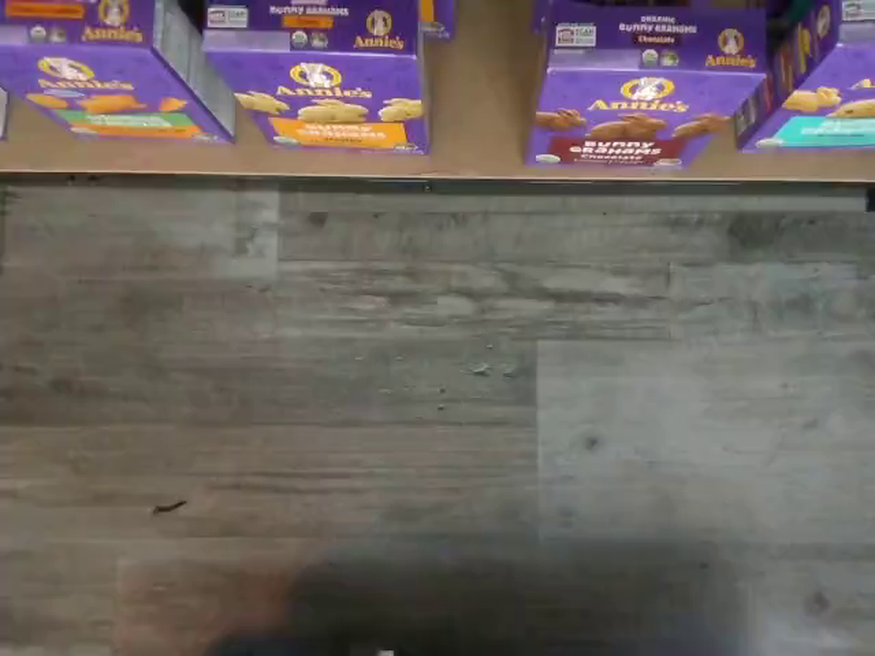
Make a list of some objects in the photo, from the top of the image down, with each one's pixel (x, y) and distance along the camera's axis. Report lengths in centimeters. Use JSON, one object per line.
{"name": "purple cracker box", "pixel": [129, 69], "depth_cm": 56.9}
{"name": "purple cracker box", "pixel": [349, 74], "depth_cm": 55.9}
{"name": "purple cracker box", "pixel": [621, 85], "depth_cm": 54.9}
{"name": "purple cracker box", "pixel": [818, 92], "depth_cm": 59.8}
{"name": "small dark debris", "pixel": [816, 604], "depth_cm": 76.4}

